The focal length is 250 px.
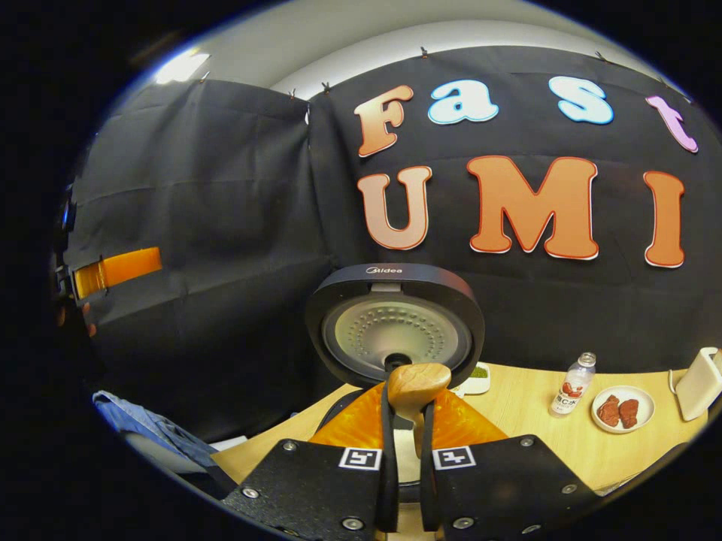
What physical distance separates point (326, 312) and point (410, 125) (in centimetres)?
76.1

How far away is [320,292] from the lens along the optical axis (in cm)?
26.6

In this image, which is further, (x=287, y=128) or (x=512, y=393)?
(x=287, y=128)

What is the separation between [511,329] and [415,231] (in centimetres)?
46.7

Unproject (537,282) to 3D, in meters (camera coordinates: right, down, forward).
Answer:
(0.472, 0.034, 0.521)

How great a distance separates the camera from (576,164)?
0.368 m

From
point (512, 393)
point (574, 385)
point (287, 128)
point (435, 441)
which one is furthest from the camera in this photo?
point (287, 128)

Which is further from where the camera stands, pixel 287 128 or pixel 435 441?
pixel 287 128

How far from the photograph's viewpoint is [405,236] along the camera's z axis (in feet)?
2.587

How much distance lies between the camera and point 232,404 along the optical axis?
0.646 metres

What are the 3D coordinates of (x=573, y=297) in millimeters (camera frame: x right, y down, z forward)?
(560, 80, 451)

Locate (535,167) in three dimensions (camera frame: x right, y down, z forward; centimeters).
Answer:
(44.3, -32.2, 45.3)

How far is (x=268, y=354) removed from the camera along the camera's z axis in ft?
2.638

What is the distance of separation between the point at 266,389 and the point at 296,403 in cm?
17.8

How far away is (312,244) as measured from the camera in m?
1.009

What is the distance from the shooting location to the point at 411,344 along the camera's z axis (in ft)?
0.998

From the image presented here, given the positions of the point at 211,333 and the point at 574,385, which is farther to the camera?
the point at 211,333

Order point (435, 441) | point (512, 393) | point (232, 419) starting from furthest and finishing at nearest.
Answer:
point (232, 419) > point (512, 393) > point (435, 441)

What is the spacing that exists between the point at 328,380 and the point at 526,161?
1250 millimetres

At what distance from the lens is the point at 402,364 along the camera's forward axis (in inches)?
12.52

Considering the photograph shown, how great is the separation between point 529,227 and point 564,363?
19.19 inches

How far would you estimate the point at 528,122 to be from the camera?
423mm

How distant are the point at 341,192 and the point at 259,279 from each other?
0.509 m
